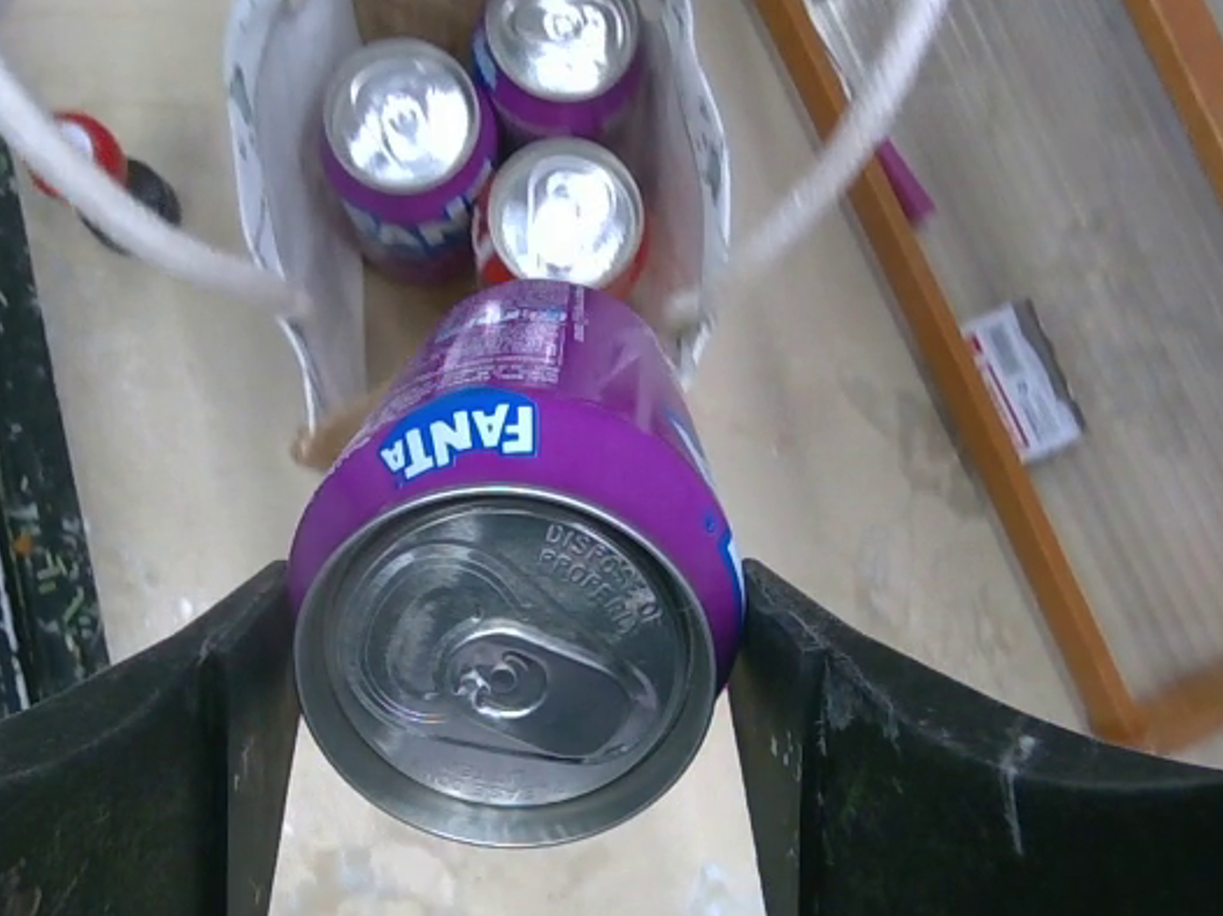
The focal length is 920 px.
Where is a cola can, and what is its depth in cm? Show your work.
Location: (559, 217)
Opposite edges: (478, 206), (644, 223)
Span in pixels = sqrt((644 - 478)**2 + (223 - 206)**2) = 167 px
Actual span ~ 5.9 cm
Depth = focal length * actual span / span in pixels = 920 * 5.9 / 167 = 32.5 cm
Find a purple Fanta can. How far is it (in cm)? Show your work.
Location: (517, 573)
Opposite edges: (297, 650), (714, 497)
Span in pixels = sqrt((714 - 297)**2 + (650 - 497)**2) = 444 px
Actual span ~ 5.8 cm
Depth = focal length * actual span / span in pixels = 920 * 5.8 / 444 = 12.0 cm
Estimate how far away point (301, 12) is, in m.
0.314
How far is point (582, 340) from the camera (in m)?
0.148
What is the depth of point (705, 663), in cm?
11.7
